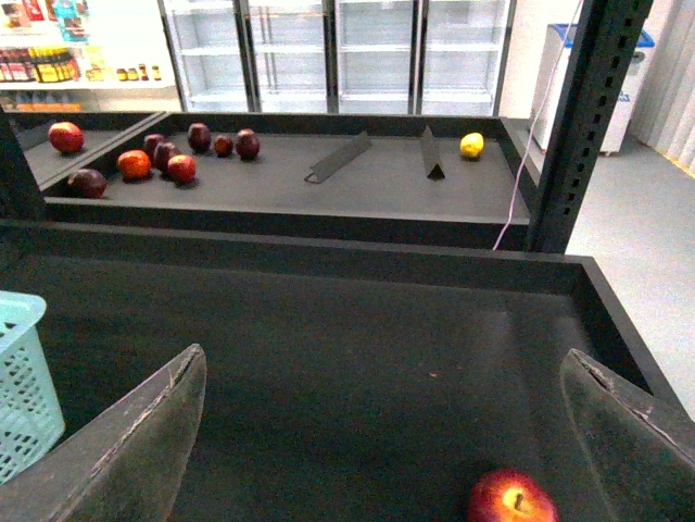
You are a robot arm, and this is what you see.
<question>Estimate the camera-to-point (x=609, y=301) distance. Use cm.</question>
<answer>65.8 cm</answer>
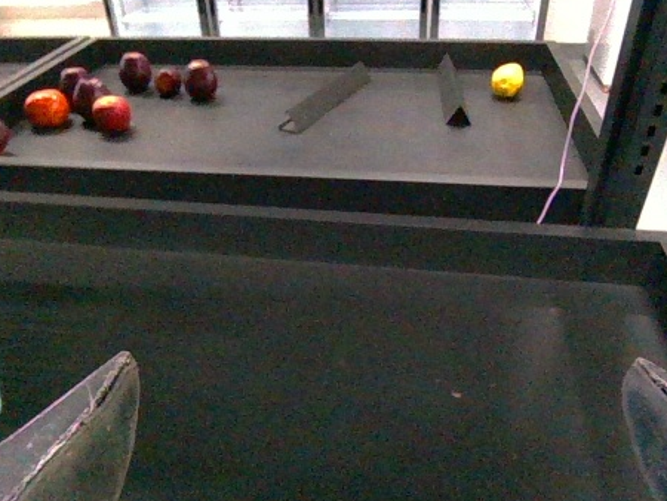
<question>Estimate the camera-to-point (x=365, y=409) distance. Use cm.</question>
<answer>61.2 cm</answer>
